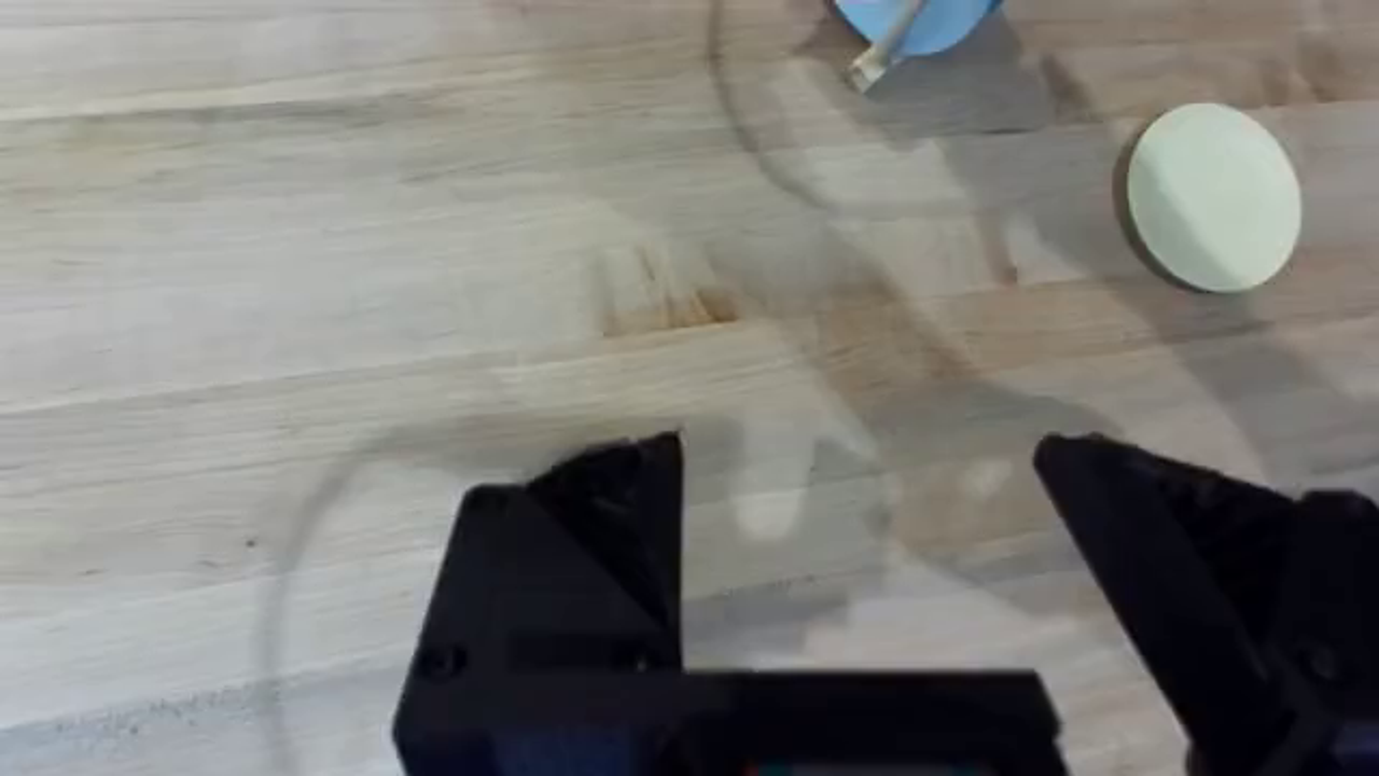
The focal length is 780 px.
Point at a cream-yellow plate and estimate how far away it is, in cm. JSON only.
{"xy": [1214, 190], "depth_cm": 46.5}
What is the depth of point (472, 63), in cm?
40.7
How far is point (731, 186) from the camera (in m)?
0.423
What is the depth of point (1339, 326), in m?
0.475
